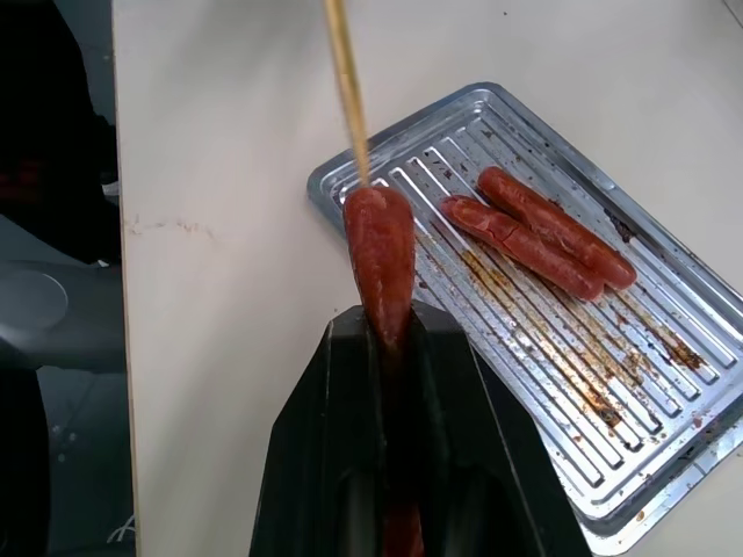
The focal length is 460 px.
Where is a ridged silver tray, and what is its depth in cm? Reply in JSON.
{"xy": [628, 380], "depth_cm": 21.7}
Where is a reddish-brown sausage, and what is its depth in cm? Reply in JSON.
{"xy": [377, 215], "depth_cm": 9.4}
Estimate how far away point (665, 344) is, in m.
0.222
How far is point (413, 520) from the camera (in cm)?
8.1
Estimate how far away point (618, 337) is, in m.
0.224
